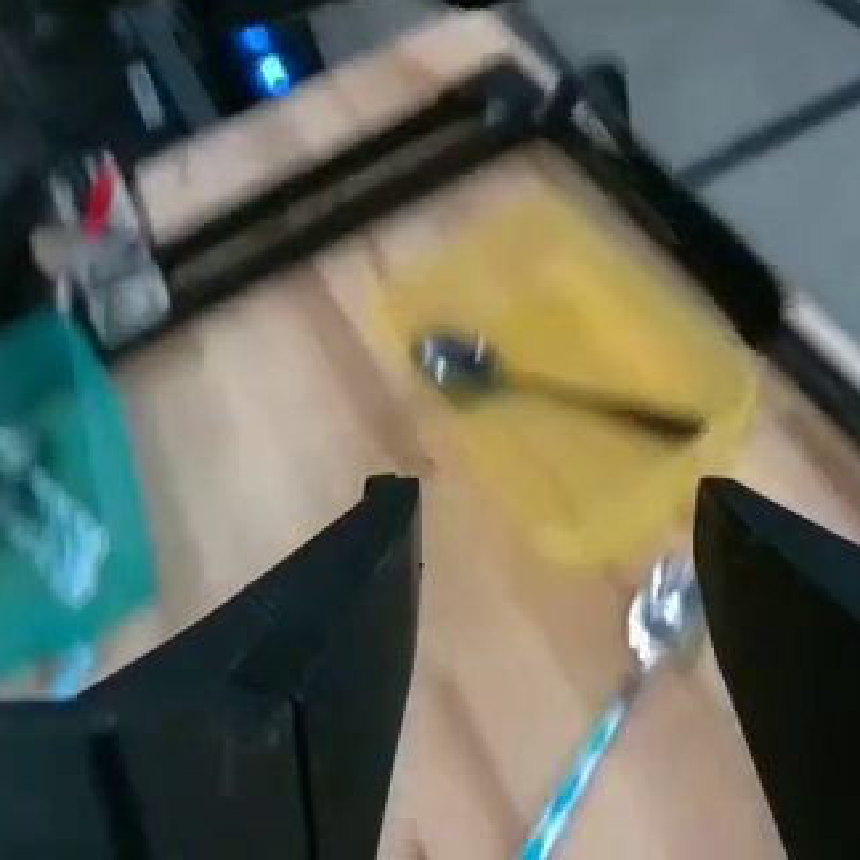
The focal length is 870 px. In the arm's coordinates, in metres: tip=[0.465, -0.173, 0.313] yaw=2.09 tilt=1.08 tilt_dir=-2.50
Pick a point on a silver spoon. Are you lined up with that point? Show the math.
Silver spoon: pixel (457, 359)
Spot straight below the gripper: below the picture
Gap right in the picture: about -0.094 m
Gap up in the picture: about 0.269 m
Picture right, in the arm's axes = (cos(yaw), sin(yaw)) = (cos(2.09), sin(2.09)) = (-0.496, 0.868)
Picture up, in the arm's axes = (-sin(yaw), cos(yaw)) = (-0.868, -0.496)
Move = gap right * picture right + gap up * picture up = -0.094 * (-0.496, 0.868) + 0.269 * (-0.868, -0.496) = (-0.187, -0.215) m
Target = tip + move = (0.465, -0.173) + (-0.187, -0.215) = (0.278, -0.388) m
Length of the move = sqrt((-0.187)^2 + (-0.215)^2) = 0.285 m
Lined up (within 0.02 m)? 0.285 >= 0.02, so no
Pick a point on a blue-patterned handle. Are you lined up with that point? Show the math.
Blue-patterned handle: pixel (558, 816)
Spot straight below the gripper: below the picture
Gap right in the picture: about -0.054 m
Gap up in the picture: about 0.039 m
Picture right, in the arm's axes = (cos(yaw), sin(yaw)) = (cos(2.09), sin(2.09)) = (-0.496, 0.868)
Picture up, in the arm's axes = (-sin(yaw), cos(yaw)) = (-0.868, -0.496)
Move = gap right * picture right + gap up * picture up = -0.054 * (-0.496, 0.868) + 0.039 * (-0.868, -0.496) = (-0.007, -0.066) m
Target = tip + move = (0.465, -0.173) + (-0.007, -0.066) = (0.458, -0.239) m
Length of the move = sqrt((-0.007)^2 + (-0.066)^2) = 0.066 m
Lined up (within 0.02 m)? 0.066 >= 0.02, so no
